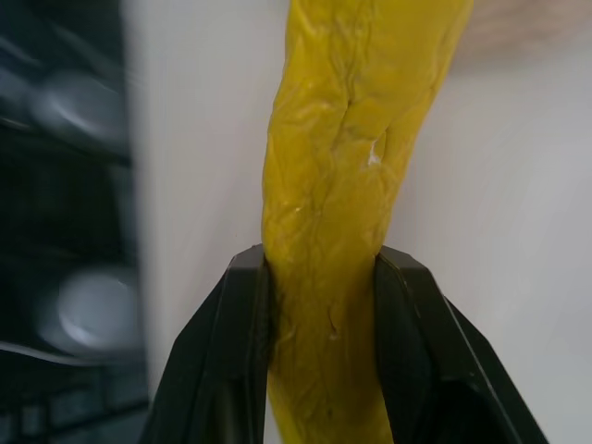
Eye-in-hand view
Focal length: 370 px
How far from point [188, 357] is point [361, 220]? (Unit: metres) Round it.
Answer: approx. 0.04 meters
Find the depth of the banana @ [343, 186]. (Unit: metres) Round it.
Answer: approx. 0.07 meters
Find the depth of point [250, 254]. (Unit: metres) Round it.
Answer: approx. 0.08 meters
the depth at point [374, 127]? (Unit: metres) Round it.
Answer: approx. 0.07 meters
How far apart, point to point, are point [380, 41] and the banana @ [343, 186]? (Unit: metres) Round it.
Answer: approx. 0.03 meters
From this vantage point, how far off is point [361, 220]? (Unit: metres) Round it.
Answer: approx. 0.08 meters
